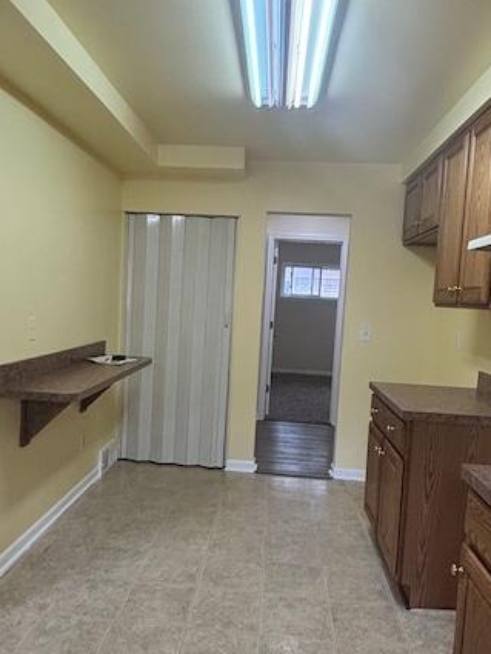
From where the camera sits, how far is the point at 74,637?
2.04 meters

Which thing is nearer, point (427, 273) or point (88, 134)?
point (88, 134)

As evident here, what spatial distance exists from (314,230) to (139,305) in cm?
153

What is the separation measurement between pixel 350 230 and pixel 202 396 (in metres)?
1.75

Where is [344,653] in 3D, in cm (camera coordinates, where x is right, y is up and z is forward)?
(39, -131, 207)

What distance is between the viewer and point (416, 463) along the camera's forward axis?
7.75 feet

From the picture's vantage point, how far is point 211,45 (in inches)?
90.0

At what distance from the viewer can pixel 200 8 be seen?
6.55 ft

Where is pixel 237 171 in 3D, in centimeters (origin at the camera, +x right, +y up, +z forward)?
(-7, 112, 379)

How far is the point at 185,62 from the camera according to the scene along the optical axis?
244cm

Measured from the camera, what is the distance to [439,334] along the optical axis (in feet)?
12.6

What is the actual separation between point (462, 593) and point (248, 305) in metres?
2.78

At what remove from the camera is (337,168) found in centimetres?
399

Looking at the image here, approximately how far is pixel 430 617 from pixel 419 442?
80 centimetres

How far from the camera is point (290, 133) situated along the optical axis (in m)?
3.35

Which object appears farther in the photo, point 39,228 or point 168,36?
point 39,228

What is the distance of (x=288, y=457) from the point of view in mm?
4640

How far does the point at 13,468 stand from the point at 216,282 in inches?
82.9

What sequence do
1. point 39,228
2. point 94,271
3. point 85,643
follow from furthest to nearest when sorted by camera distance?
point 94,271
point 39,228
point 85,643

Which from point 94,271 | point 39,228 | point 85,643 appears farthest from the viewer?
point 94,271

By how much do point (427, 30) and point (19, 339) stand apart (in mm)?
2269

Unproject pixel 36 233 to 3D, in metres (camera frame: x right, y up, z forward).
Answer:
(-1.09, 0.48, 2.67)

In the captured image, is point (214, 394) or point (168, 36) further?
point (214, 394)
